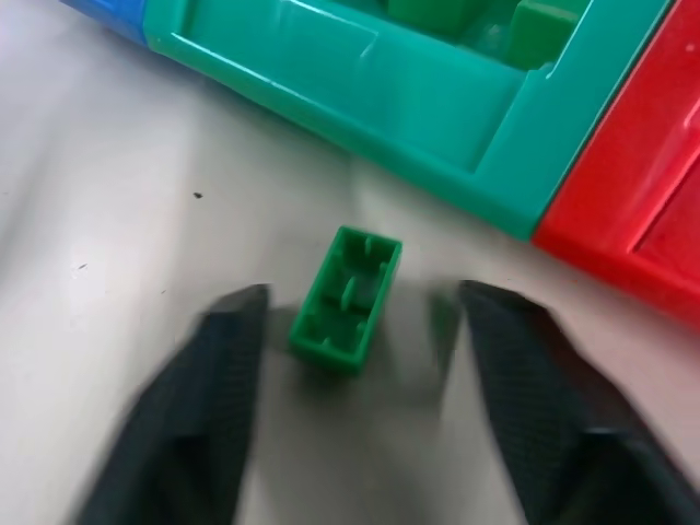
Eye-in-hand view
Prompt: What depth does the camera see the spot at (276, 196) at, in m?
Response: about 0.129m

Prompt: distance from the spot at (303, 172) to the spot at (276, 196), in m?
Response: about 0.012m

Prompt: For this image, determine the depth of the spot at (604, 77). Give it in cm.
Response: about 7.3cm

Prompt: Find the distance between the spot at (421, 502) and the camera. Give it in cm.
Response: about 8.3cm

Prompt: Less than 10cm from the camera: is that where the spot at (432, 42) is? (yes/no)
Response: yes

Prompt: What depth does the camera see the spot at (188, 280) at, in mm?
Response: about 116mm

